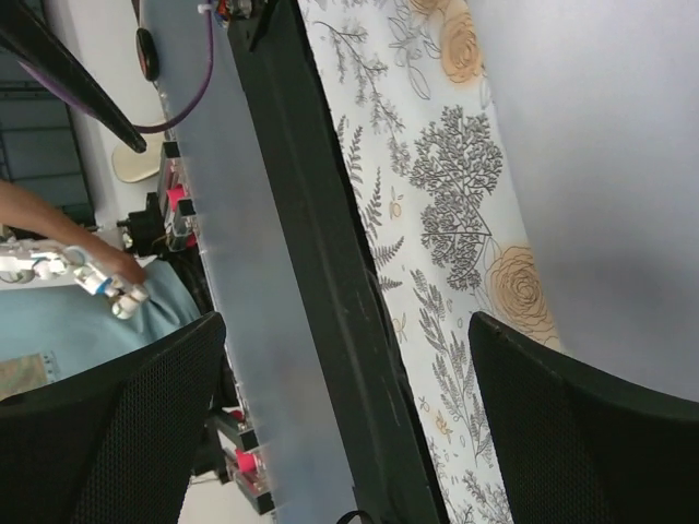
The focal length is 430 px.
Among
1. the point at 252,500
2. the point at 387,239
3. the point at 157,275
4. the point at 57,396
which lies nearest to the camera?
the point at 57,396

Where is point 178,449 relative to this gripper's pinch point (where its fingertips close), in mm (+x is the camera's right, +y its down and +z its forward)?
(-42, 27, -41)

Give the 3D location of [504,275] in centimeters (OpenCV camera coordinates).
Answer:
(6.7, 0.4, 18.6)

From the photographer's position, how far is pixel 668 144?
0.404 ft

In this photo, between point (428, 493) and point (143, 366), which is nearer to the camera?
point (143, 366)

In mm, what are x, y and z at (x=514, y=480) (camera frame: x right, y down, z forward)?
(42, 54, 108)

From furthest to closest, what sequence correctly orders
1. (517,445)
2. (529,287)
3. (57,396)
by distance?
(529,287) > (517,445) > (57,396)

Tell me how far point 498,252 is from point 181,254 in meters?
0.904

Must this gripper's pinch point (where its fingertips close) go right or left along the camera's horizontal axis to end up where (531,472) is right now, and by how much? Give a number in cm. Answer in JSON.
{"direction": "right", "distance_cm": 4.3}

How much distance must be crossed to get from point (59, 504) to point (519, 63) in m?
0.182

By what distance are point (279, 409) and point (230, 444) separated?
346mm

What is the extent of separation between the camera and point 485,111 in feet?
0.579

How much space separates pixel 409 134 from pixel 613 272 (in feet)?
0.389

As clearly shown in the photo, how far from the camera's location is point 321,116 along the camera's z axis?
293 mm

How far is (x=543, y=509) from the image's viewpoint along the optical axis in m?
0.092

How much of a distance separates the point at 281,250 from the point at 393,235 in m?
0.191

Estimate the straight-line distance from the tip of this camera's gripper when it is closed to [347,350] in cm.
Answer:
19.4

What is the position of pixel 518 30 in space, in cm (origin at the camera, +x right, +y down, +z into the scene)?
(6.2, -8.7, 15.6)

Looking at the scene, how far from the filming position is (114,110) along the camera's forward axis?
0.337 feet

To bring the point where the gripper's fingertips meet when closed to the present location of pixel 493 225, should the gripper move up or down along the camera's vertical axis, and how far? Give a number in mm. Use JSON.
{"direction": "up", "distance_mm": 37}

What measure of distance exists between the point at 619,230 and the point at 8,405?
0.166 m

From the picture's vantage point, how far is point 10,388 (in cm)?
82.3

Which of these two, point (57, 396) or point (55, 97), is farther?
point (55, 97)

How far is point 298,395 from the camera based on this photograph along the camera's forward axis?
46.9cm

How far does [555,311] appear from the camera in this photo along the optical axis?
16.8 cm

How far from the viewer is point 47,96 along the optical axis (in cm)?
193.7

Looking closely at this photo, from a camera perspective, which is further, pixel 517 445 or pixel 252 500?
pixel 252 500
